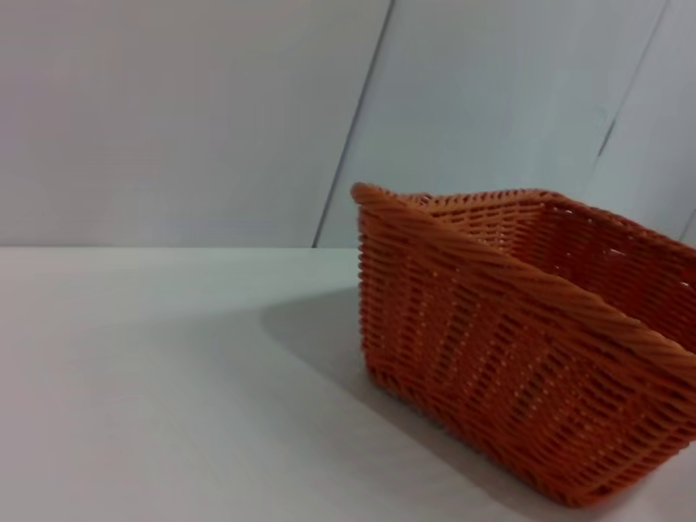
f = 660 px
The spot at (352, 340) has a depth from the camera of 489 mm.
The depth of the spot at (681, 485) is 446 mm.
The spot at (483, 179) sits 695 mm from the camera.
When the spot at (459, 427) and the spot at (527, 275) are compared by camera distance, the farther is the spot at (459, 427).
Measured from the camera, the spot at (350, 307) is 540 mm away.
The spot at (385, 505) sits 338 mm from the camera.
The spot at (352, 340) and the spot at (483, 179) are 289 mm apart.
